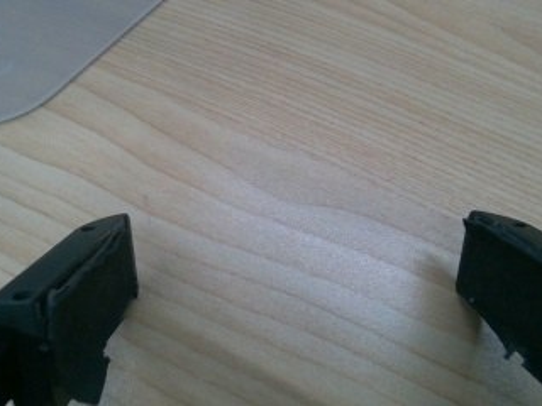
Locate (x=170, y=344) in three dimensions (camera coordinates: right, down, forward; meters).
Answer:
(-0.025, 0.036, 0.092)

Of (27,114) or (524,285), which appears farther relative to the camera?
(27,114)

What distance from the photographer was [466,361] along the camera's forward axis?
91 millimetres

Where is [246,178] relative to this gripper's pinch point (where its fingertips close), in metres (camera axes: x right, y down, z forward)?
(-0.015, -0.014, 0.002)

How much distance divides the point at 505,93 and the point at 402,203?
6.3 cm

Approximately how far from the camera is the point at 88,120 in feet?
0.409

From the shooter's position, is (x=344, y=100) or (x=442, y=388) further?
(x=344, y=100)

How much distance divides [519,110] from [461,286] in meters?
0.073

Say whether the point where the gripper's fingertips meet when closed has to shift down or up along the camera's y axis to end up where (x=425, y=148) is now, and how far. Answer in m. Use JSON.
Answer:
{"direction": "up", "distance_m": 0.025}

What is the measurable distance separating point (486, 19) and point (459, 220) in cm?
9.8

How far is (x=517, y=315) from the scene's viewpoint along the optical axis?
0.071m

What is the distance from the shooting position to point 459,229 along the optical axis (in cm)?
10.8

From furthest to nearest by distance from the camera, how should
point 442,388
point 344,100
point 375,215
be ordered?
1. point 344,100
2. point 375,215
3. point 442,388

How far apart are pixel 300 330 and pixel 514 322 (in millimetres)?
46

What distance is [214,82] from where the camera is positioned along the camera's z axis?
0.134m

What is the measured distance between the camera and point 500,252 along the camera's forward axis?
7.4cm

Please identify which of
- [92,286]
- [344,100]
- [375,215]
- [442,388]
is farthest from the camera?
[344,100]

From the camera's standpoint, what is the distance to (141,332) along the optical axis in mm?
93

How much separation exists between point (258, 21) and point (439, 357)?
0.135m

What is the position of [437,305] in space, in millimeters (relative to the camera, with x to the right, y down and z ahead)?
(44, 27, 97)

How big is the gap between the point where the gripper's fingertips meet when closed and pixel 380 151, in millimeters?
38

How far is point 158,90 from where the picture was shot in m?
0.131

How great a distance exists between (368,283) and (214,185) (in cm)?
5.3

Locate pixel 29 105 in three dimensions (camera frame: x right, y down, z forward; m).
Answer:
(-0.085, -0.034, 0.127)

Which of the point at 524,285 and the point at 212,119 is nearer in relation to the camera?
the point at 524,285

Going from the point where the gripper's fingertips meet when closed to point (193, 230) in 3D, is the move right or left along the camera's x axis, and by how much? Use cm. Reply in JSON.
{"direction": "left", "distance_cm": 2.9}

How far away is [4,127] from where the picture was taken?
0.123 m
